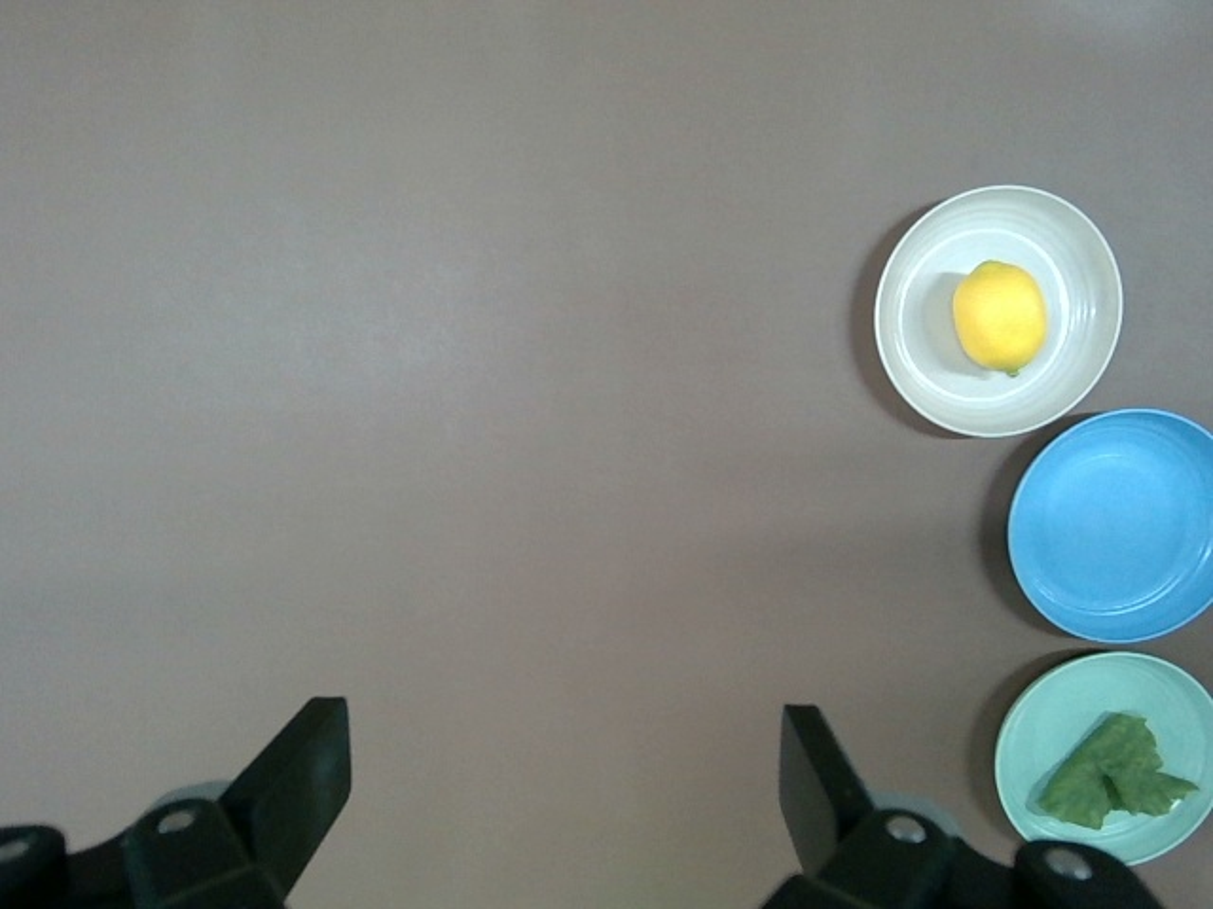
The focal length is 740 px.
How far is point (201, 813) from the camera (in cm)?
10.6
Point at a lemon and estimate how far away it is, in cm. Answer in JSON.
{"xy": [999, 313], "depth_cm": 54.4}
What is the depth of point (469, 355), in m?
0.61
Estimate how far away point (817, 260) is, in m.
0.60
